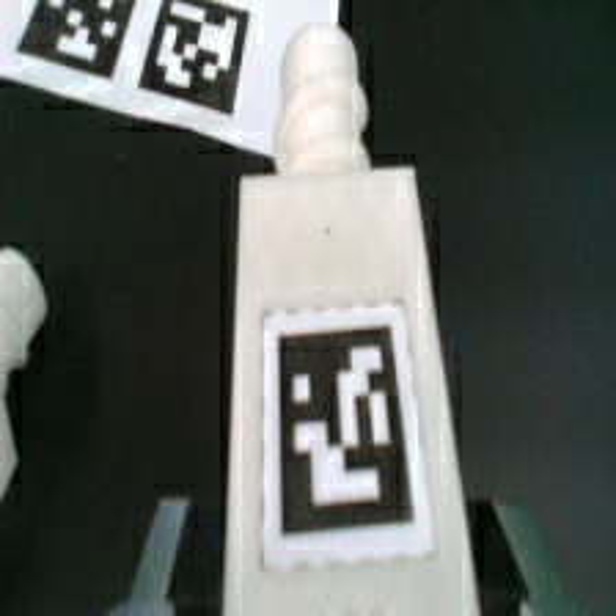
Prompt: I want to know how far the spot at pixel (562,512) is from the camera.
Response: I'd estimate 17.4 cm.

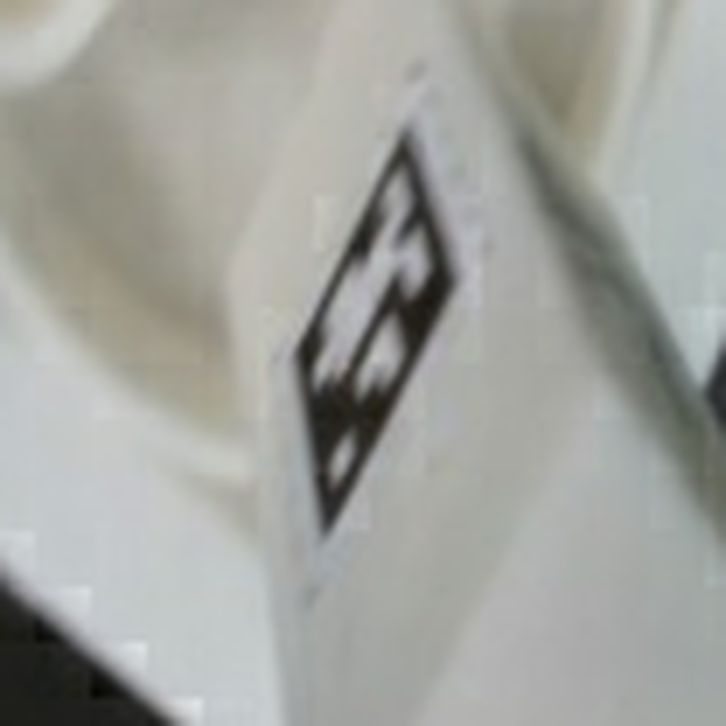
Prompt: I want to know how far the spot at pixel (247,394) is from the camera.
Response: I'd estimate 12.9 cm.

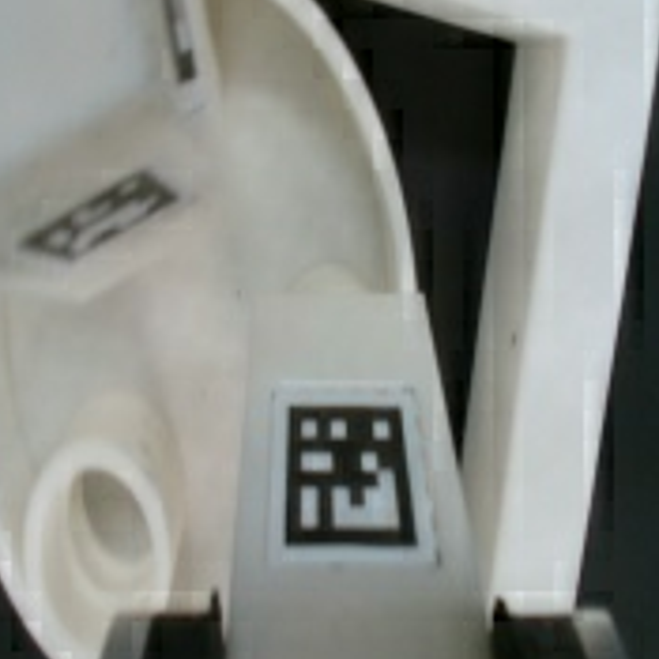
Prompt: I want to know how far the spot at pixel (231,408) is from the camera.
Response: I'd estimate 15.4 cm.

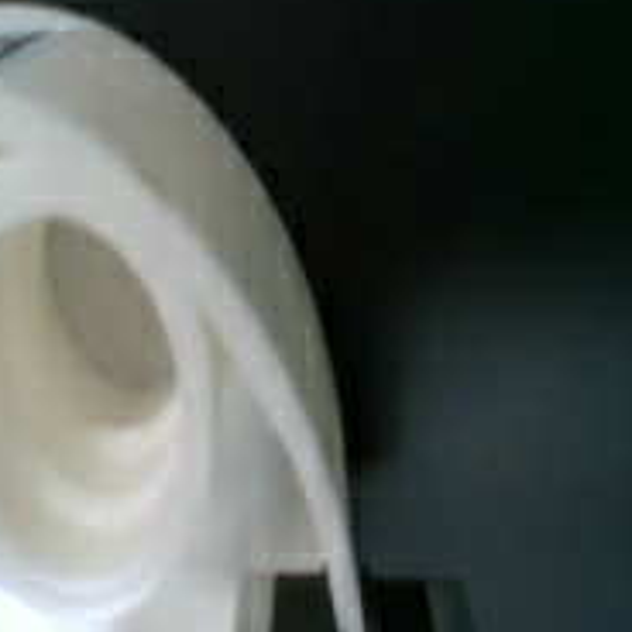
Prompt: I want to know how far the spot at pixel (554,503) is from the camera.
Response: I'd estimate 10.1 cm.

